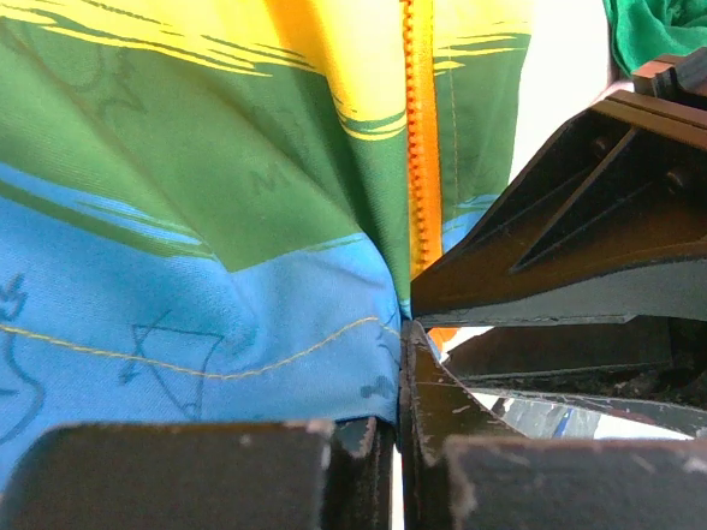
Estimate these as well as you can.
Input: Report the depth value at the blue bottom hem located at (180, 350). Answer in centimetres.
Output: 9.9
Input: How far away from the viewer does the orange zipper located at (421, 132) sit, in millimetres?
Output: 148
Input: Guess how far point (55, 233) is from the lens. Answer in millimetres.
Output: 88
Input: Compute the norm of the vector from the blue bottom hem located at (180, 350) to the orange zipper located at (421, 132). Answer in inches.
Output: 3.5
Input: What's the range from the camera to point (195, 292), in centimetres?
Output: 9.8
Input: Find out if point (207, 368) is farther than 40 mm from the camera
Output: Yep.
